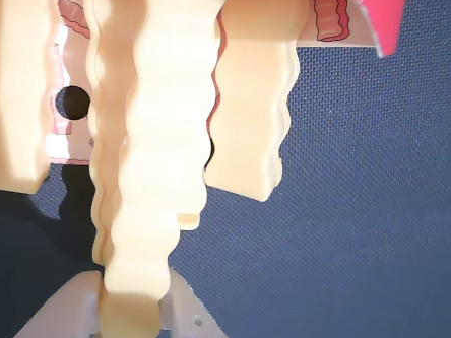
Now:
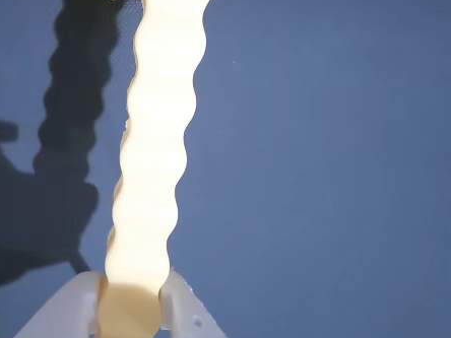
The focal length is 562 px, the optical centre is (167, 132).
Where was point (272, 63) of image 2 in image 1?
[283, 292]
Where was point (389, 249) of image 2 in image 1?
out of view
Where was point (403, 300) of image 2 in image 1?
out of view
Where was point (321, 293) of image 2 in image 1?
out of view
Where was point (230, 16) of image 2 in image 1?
[239, 257]
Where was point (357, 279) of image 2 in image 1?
out of view
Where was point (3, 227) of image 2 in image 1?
out of view
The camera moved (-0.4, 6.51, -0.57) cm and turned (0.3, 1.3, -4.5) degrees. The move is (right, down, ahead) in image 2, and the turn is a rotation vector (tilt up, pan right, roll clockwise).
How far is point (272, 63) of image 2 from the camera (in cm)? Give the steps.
Same point in image 1: (283, 292)
Lens distortion: too large to triangulate
Depth by eye: about 14.9 cm
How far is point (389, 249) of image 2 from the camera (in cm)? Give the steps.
Same point in image 1: out of view, so can't triangulate
Depth by eye: about 16.5 cm
